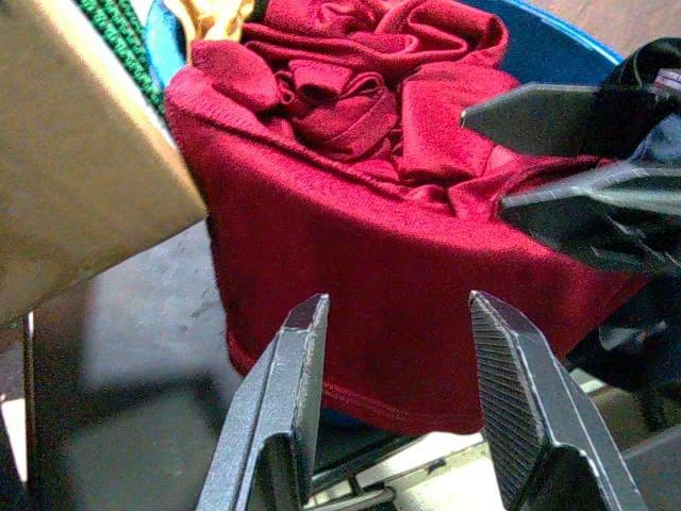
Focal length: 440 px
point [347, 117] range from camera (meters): 0.241
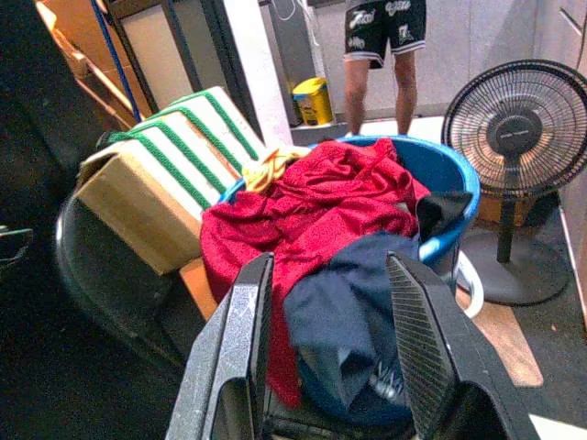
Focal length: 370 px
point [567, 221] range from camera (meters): 1.024
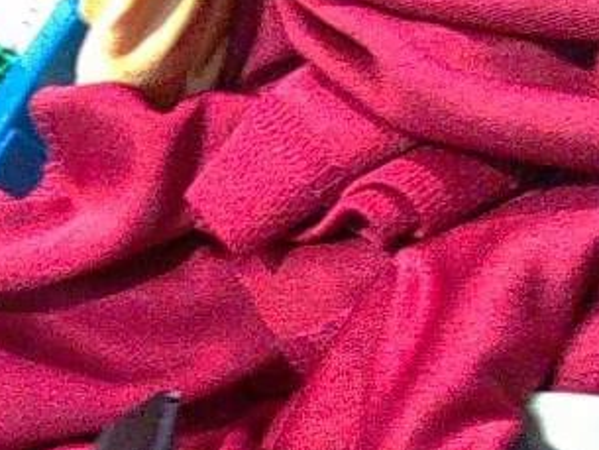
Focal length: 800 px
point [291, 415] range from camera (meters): 0.099
